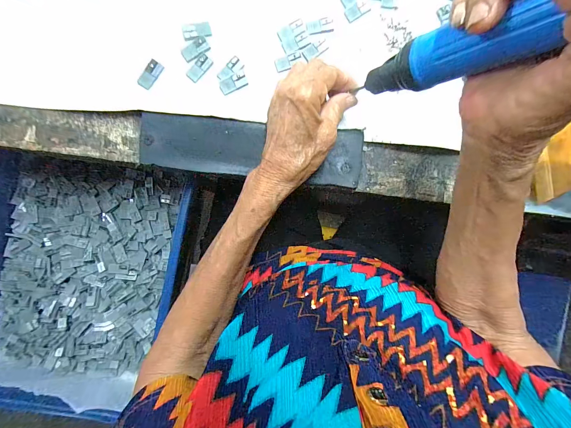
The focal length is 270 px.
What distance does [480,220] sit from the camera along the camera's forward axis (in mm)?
200

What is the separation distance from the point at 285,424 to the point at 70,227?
423mm

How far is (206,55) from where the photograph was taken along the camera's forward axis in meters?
0.268

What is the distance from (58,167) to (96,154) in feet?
0.711

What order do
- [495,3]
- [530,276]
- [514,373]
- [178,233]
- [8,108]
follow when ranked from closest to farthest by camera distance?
[495,3] < [514,373] < [8,108] < [178,233] < [530,276]

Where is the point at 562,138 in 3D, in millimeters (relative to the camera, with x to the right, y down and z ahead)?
(297, -81, 293)

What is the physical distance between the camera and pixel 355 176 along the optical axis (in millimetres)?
273

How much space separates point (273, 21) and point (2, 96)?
0.267 metres

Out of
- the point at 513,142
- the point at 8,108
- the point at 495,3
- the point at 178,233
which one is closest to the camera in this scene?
the point at 495,3

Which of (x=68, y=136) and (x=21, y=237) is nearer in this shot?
(x=68, y=136)

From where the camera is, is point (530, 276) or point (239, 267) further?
point (530, 276)

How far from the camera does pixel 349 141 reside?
272 millimetres

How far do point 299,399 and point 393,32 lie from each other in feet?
1.109

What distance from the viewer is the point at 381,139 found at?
0.279 metres

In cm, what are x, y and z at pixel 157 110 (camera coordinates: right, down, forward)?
(-12.2, -9.9, 26.1)

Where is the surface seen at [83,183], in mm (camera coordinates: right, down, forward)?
(-305, -47, 414)

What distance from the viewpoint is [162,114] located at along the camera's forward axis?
0.261 meters

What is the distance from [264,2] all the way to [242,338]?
1.052 feet

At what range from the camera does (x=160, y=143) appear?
25.9cm

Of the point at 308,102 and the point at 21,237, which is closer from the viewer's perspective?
the point at 308,102

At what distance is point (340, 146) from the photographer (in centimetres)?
27.2

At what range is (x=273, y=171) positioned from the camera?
8.78 inches

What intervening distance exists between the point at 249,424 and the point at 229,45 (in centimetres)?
31.5
